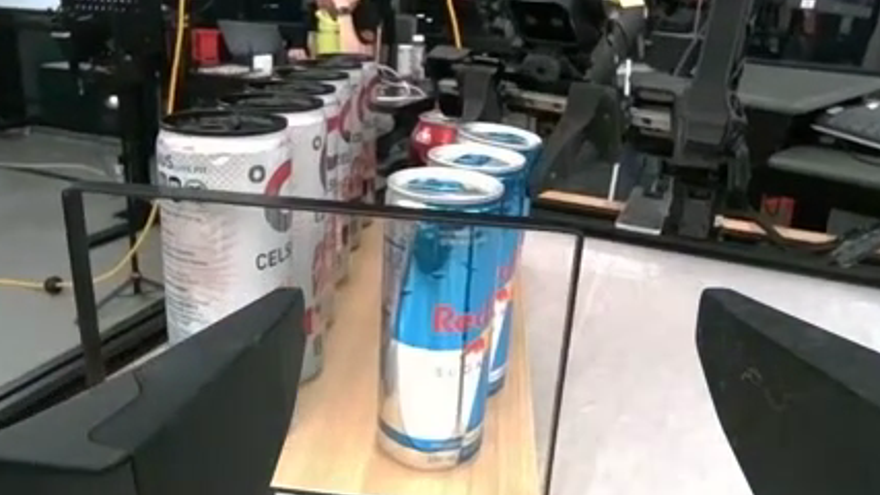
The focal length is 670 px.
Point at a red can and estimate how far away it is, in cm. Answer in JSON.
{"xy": [437, 128], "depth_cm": 49.8}
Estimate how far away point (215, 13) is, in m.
3.256
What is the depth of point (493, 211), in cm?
28.6
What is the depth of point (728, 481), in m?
0.380
